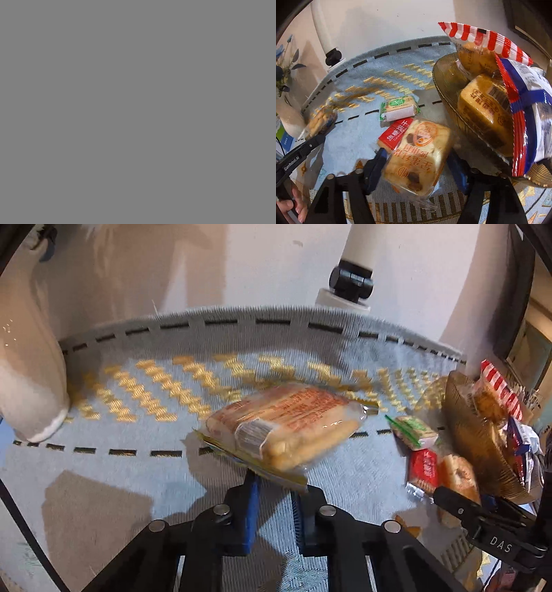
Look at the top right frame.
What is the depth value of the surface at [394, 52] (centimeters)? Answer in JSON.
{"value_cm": 15.6}
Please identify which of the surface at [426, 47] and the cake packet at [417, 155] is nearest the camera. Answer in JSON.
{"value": "cake packet at [417, 155]"}
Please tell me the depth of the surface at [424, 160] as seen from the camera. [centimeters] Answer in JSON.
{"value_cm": 8.9}
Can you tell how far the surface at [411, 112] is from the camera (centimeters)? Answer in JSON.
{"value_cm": 14.7}
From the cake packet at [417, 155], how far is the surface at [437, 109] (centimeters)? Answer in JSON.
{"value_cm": 10.2}
